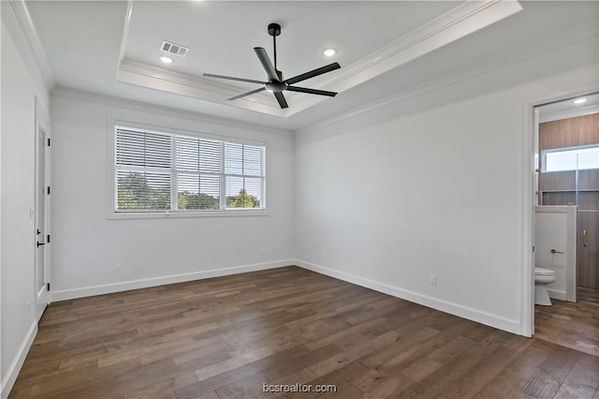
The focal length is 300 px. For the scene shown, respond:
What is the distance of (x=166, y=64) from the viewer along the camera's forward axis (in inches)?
148

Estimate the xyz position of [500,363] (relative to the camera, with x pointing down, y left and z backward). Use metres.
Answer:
(1.34, -1.64, -2.43)

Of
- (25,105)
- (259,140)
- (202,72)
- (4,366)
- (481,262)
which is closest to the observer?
(4,366)

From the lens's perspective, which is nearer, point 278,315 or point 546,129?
point 278,315

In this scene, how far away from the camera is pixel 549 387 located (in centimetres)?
213

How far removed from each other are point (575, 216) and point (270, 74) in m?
4.34

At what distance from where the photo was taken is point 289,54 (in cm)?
350

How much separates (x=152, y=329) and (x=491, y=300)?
3600mm

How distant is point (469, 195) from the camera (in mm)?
3402

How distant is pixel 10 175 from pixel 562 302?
19.7 feet

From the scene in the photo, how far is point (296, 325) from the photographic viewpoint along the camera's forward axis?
3.18 metres

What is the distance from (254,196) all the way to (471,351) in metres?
4.28

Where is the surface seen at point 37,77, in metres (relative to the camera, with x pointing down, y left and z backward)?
(-1.27, 2.71, -3.09)

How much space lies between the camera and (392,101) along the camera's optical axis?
165 inches

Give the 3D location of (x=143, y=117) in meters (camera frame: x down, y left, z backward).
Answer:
(-1.26, 2.39, -4.57)

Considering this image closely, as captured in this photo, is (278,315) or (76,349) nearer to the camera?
(76,349)

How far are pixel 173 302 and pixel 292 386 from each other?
237 centimetres

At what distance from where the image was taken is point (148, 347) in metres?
2.71

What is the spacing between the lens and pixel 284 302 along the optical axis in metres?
3.94

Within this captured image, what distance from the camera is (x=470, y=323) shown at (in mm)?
3234

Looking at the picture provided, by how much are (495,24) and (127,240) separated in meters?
5.08

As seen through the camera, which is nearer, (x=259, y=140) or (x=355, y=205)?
(x=355, y=205)

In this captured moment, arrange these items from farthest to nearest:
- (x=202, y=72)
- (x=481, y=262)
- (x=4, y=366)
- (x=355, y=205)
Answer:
(x=355, y=205), (x=202, y=72), (x=481, y=262), (x=4, y=366)
